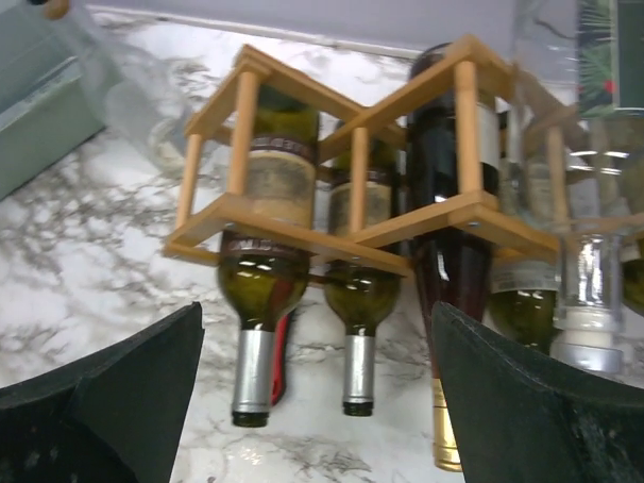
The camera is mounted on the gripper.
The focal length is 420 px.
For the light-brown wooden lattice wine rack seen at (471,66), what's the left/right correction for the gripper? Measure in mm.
97mm to the right
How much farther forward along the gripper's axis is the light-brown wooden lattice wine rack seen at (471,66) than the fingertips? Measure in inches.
approximately 7.3in
